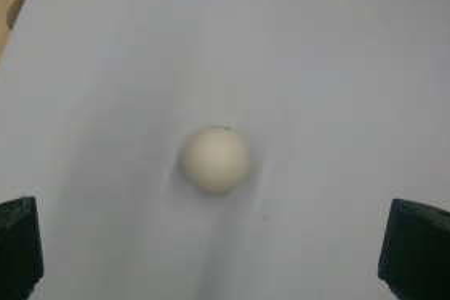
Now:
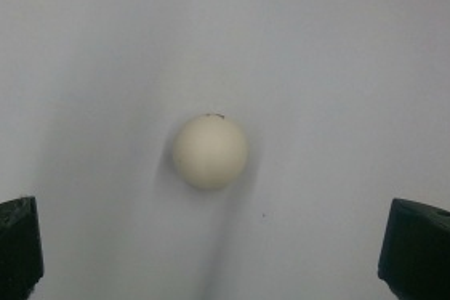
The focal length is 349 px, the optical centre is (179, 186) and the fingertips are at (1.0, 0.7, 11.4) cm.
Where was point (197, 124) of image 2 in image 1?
[205, 136]
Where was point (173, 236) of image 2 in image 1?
[182, 236]
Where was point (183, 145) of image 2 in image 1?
[192, 154]
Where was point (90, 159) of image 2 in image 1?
[109, 168]
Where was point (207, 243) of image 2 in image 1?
[212, 242]
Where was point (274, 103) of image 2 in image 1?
[276, 118]
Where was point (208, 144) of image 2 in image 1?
[214, 153]
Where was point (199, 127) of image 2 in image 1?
[206, 138]
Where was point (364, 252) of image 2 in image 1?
[365, 254]
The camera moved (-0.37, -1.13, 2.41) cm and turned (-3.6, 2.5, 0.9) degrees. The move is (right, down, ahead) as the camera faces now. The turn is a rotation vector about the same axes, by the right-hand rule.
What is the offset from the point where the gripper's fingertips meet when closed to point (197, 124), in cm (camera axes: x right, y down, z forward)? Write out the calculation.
Same point in image 1: (205, 136)
Lens distortion: small, but the point shifts too little to triangulate reliably
Estimated depth ≈ 17.9 cm
Right of the camera = (x - centre x) · depth / focal length = (197 - 179) · 17.9 / 349 = 0.9 cm
Down from the camera = (y - centre y) · depth / focal length = (124 - 186) · 17.9 / 349 = -3.2 cm
Offset = (right, down, depth) - fingertips = (0.9, -3.2, 17.9) - (1.0, 0.7, 11.4) = (-0.1, -3.9, 6.5) cm
Is that point where the fingertips would close? no
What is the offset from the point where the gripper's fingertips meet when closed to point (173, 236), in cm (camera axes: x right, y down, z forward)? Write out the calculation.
Same point in image 1: (182, 236)
Lens distortion: small
Without the rotation = (182, 236) rotated by (3.6, -2.5, -0.9) degrees = (167, 214)
Shift in y = 214 - 236 = -22 px
Pixels from centre = 214 - 186 = 28 px
Depth = (focal length · move down - pixels from centre · move ahead) / shift = (349 · (-1.13) - 28 · 2.41) / (-22) = (-394.37 - 67.48) / (-22) = -461.85 / (-22) = 21.0 cm
Right of the camera = (x - centre x) · depth / focal length = (173 - 179) · 21.0 / 349 = -0.4 cm
Down from the camera = (y - centre y) · depth / focal length = (236 - 186) · 21.0 / 349 = 3.0 cm
Offset = (right, down, depth) - fingertips = (-0.4, 3.0, 21.0) - (1.0, 0.7, 11.4) = (-1.4, 2.3, 9.6) cm
Is that point where the fingertips would close? no
